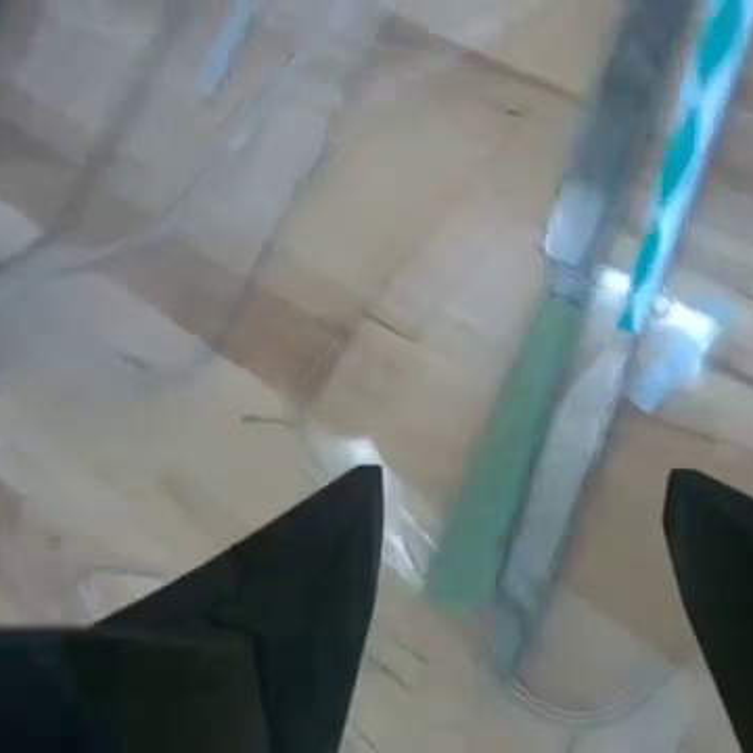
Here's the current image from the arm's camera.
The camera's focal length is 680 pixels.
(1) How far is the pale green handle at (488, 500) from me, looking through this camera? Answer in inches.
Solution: 8 inches
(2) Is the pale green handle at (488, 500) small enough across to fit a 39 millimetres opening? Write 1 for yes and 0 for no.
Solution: 1
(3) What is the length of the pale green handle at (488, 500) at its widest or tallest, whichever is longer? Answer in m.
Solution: 0.10 metres
